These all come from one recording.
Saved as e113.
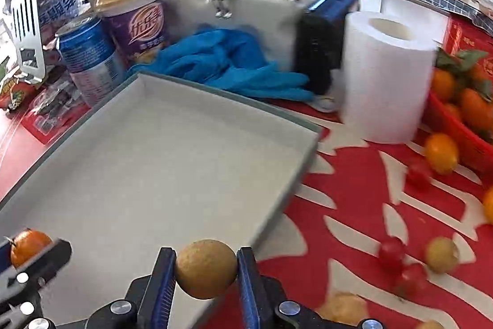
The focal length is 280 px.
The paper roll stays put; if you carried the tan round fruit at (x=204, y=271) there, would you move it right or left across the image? Right.
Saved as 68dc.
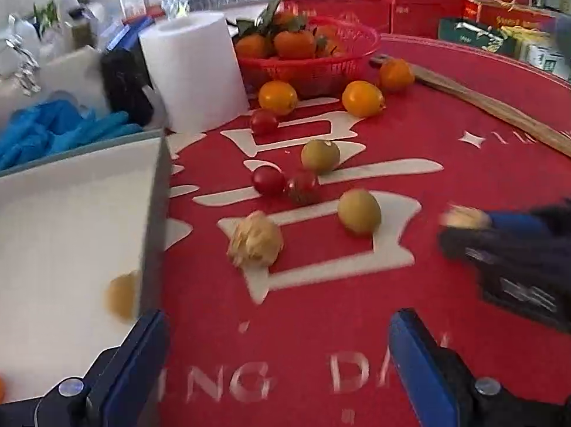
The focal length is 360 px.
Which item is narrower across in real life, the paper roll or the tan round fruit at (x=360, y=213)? The tan round fruit.
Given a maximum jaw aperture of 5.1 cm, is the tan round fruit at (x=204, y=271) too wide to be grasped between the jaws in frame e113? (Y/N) N.
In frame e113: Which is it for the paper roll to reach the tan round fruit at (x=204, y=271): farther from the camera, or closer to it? Closer.
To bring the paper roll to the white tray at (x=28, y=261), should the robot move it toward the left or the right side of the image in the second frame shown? Left.
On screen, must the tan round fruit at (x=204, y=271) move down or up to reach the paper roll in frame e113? Up.
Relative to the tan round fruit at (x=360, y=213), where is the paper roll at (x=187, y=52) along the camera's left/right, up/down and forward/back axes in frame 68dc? Left 12.3 cm; up 13.5 cm; forward 6.2 cm.
